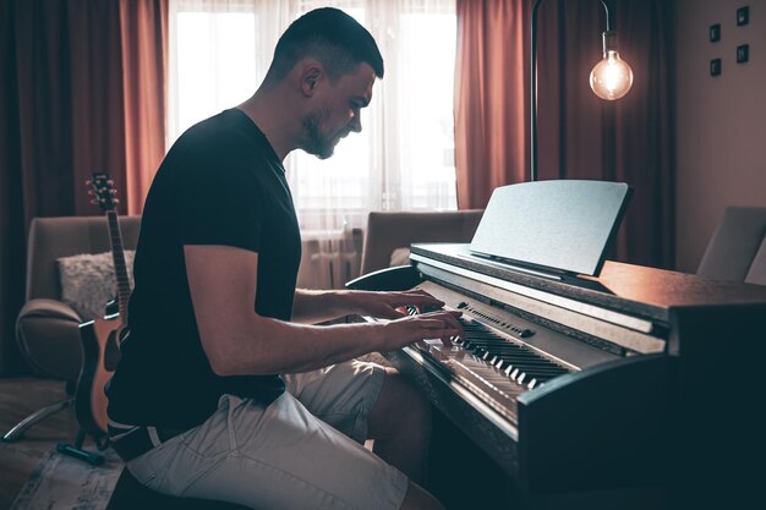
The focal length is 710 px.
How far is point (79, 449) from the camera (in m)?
2.805
